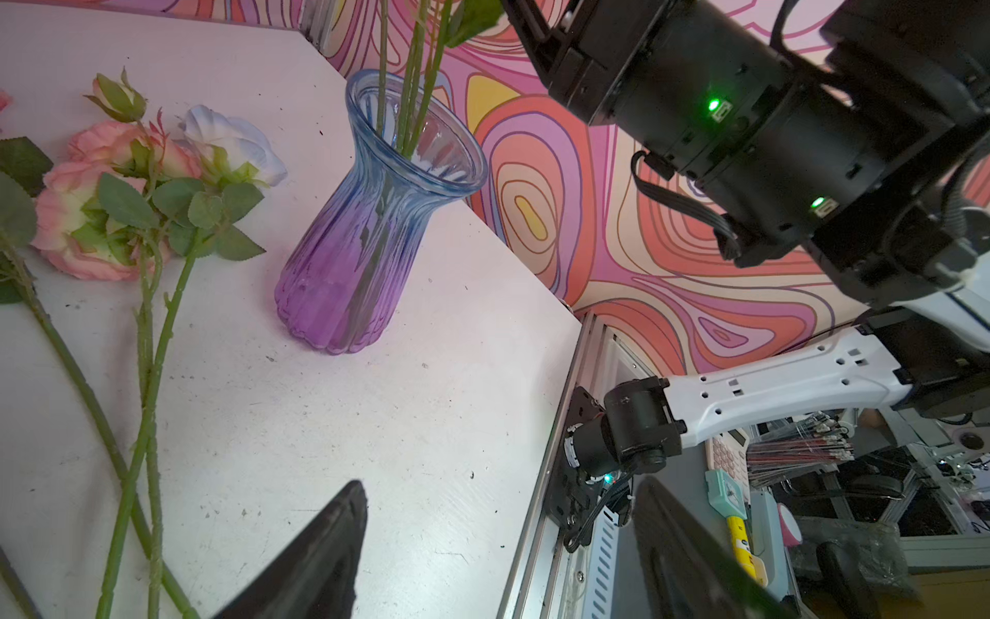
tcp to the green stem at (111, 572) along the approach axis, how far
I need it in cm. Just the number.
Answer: 5.1
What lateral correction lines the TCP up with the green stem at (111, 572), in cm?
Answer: 21.5 to the left
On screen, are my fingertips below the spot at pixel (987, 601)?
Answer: no
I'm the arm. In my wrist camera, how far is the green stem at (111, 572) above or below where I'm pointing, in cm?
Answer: 12.4 down
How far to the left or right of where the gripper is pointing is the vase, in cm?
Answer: 12.8 to the left
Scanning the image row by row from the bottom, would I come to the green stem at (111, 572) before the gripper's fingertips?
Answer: yes
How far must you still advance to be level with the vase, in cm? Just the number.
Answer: 19.8
